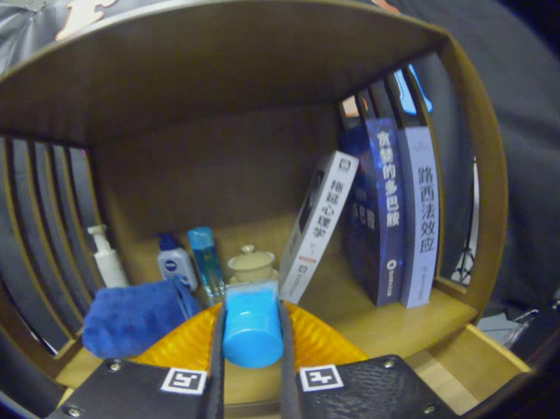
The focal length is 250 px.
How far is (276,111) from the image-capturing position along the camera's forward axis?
1.483 ft

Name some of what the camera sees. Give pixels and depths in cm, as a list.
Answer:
- pump bottle (107, 258): 34.1 cm
- lidded pot (252, 262): 38.6 cm
- countertop (398, 329): 23.2 cm
- blue cylindrical bottle (252, 325): 10.6 cm
- folded blue cloth (132, 318): 23.2 cm

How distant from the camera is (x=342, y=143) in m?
0.365

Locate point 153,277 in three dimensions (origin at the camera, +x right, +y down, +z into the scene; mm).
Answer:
(-258, 164, 441)

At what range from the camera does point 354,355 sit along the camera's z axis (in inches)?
3.15

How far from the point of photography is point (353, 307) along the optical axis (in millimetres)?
305

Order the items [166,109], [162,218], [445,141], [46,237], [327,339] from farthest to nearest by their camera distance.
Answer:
1. [445,141]
2. [162,218]
3. [166,109]
4. [46,237]
5. [327,339]

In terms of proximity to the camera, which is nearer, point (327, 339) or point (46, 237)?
point (327, 339)

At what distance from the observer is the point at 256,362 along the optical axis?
0.105 m

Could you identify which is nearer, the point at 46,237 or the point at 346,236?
the point at 46,237

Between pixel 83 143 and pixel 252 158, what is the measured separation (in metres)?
0.335

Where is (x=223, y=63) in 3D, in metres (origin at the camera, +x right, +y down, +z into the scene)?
(-0.059, -0.193, 0.230)

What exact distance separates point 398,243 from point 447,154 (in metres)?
0.597

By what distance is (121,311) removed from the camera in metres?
0.243

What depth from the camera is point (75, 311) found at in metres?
0.238

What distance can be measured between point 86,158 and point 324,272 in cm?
51.8

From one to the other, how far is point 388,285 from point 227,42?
1.195 feet

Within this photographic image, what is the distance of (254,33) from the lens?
0.574 feet
